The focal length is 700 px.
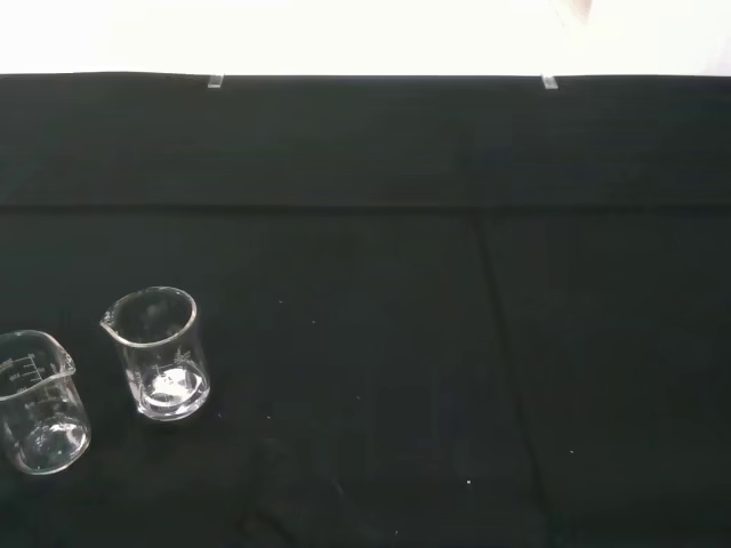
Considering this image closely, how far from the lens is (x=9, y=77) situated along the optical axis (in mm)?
1042

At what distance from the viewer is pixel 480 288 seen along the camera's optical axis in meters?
0.73

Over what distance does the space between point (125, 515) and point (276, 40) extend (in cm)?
80.4

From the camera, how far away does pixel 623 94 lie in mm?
1057

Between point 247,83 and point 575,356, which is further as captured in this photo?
point 247,83

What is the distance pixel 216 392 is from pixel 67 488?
0.448ft

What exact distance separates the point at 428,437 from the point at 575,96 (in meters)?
0.67

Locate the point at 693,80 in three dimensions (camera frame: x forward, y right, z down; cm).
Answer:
(110.0, 50.7, -30.4)

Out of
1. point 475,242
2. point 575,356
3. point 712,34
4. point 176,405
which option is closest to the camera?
point 176,405

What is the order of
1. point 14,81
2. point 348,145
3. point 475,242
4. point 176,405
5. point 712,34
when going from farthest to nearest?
point 712,34 → point 14,81 → point 348,145 → point 475,242 → point 176,405

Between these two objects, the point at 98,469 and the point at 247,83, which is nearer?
the point at 98,469

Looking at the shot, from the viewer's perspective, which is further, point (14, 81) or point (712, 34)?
point (712, 34)

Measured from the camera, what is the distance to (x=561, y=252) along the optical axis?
774 millimetres

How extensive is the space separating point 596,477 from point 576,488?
0.069ft

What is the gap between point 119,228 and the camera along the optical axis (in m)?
0.78

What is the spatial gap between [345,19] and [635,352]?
2.345ft

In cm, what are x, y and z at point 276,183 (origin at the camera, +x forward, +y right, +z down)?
(86.0, -11.3, -11.3)

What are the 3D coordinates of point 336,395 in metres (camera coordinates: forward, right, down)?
(0.618, -0.029, 0.107)

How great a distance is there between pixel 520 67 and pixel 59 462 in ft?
2.97

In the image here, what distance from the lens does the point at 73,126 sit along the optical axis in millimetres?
945

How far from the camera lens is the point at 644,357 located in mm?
662

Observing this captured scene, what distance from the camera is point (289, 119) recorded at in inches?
38.43

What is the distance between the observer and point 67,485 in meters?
0.55
